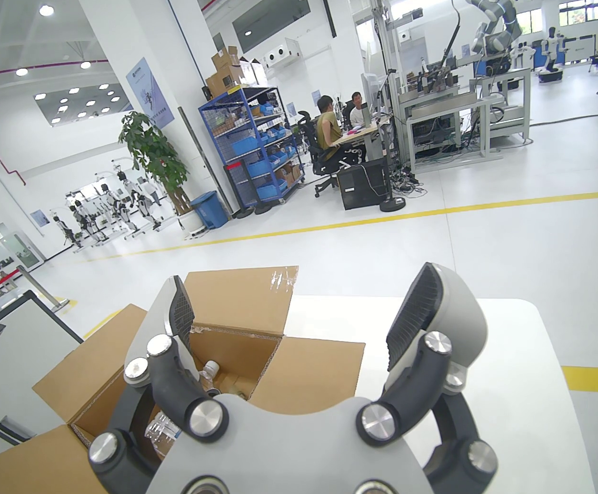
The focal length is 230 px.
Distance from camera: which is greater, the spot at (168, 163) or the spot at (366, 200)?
The spot at (168, 163)
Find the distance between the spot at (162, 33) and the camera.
About 2.93 m
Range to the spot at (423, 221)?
About 1.91 m
